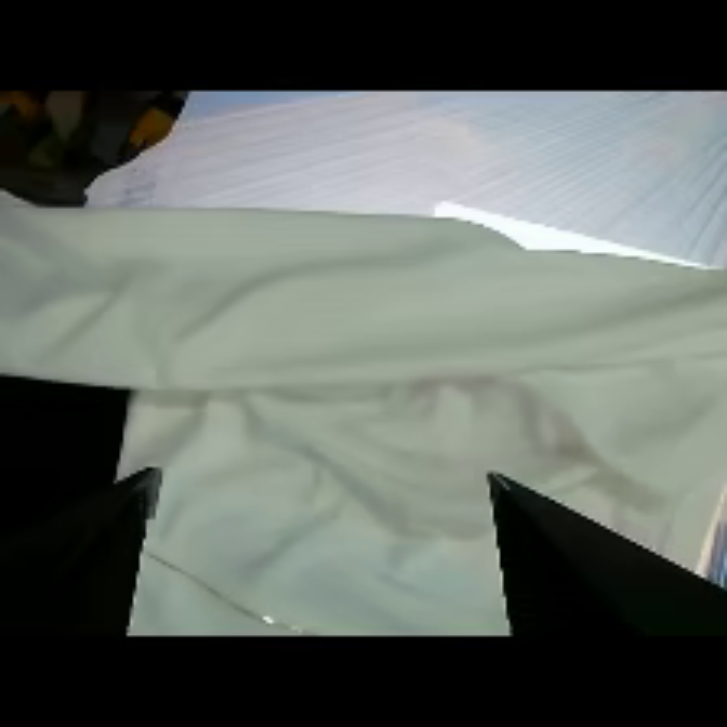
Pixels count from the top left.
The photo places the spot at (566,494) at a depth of 18.3 inches.
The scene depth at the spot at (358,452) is 18.6 inches.
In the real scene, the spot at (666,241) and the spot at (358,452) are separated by 9.2 inches, point to point.
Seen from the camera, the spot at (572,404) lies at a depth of 18.3 inches.
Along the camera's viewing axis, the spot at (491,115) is 19.3 inches out.
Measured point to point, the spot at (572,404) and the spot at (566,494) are 2.2 inches apart.
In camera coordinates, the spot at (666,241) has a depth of 18.4 inches.
